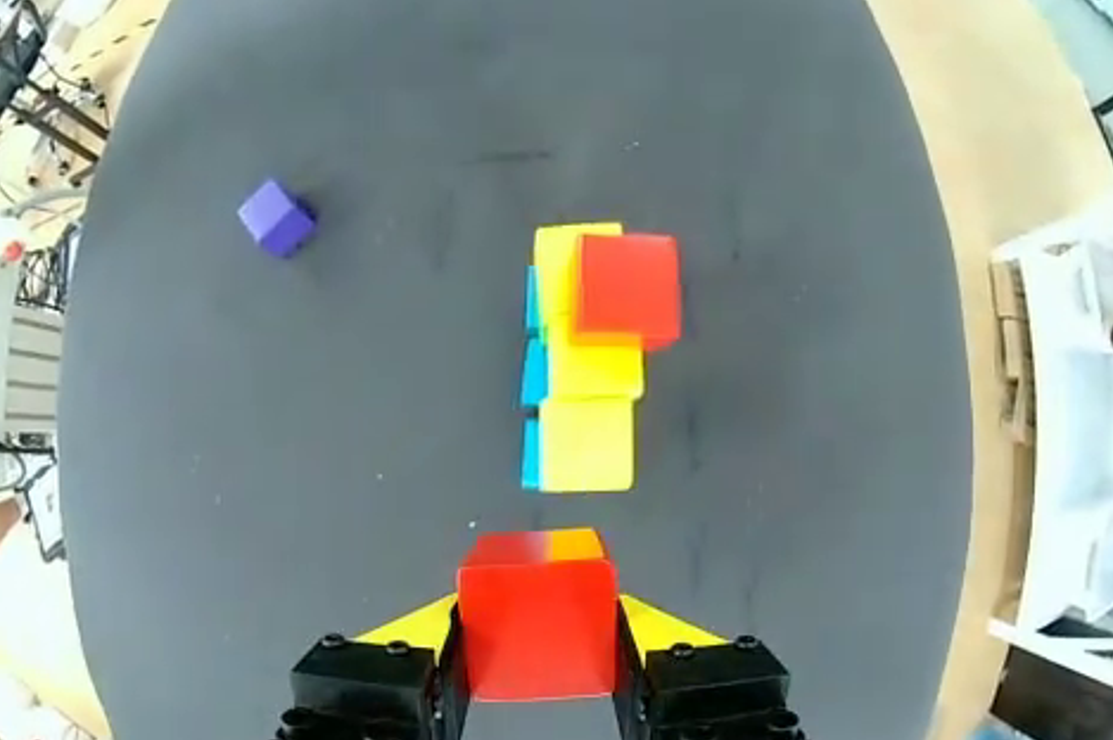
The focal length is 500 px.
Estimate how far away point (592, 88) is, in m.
0.259
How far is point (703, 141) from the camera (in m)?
0.259
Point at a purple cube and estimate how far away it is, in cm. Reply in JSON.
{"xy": [276, 221], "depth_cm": 22.2}
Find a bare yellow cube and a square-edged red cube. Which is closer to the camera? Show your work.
Bare yellow cube: at (582, 435), depth ~ 16.4 cm
Square-edged red cube: at (625, 271), depth ~ 13.8 cm
Comparison: 13.8 < 16.4
Closer: square-edged red cube
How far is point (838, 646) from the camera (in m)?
0.253
